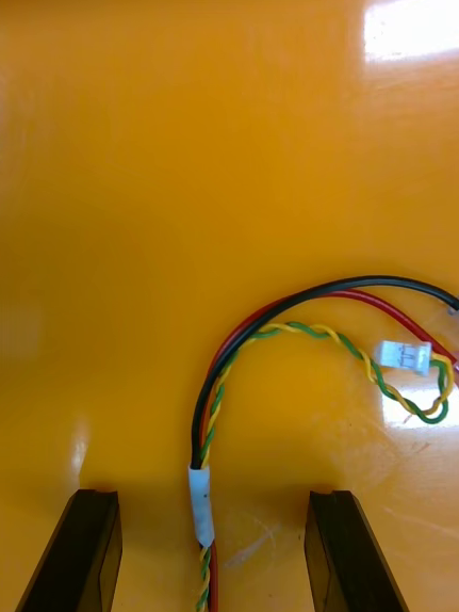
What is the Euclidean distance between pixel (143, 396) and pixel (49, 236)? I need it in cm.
About 3.9 cm
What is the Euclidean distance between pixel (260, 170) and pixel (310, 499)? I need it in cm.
About 7.6 cm
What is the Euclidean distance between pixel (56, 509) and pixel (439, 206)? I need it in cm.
About 11.0 cm
